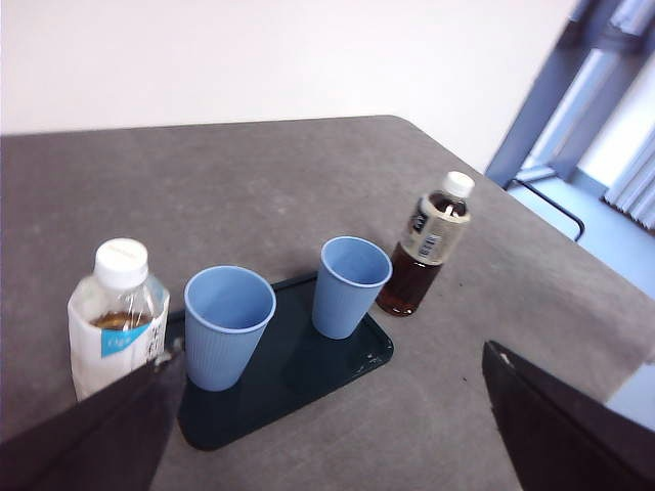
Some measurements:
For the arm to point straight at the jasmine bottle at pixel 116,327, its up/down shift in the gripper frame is 88mm down.
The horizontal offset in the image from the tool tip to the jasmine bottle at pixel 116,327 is 146mm to the left.
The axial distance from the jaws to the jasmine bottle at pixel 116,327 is 165mm.
